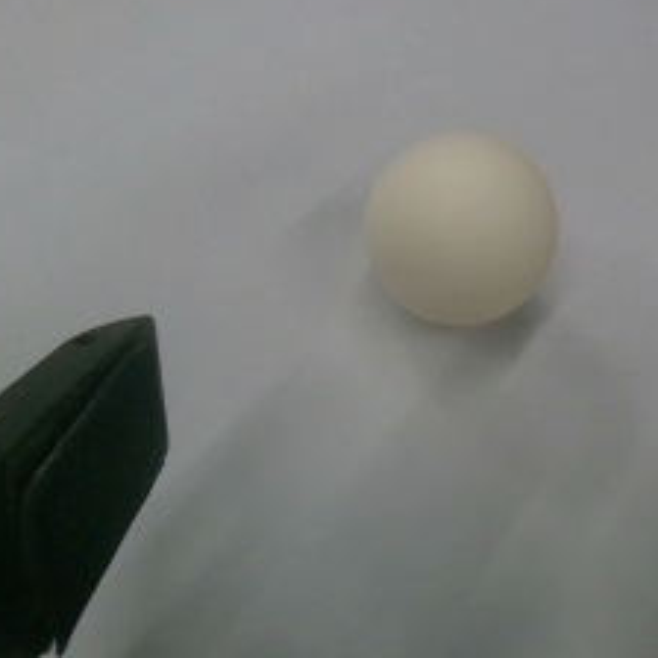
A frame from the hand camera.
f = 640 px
For the ball at (459, 224) versus the worktop at (45, 174), closer to the camera is the ball.
Width-wise, the ball at (459, 224) comes in at 36 mm.
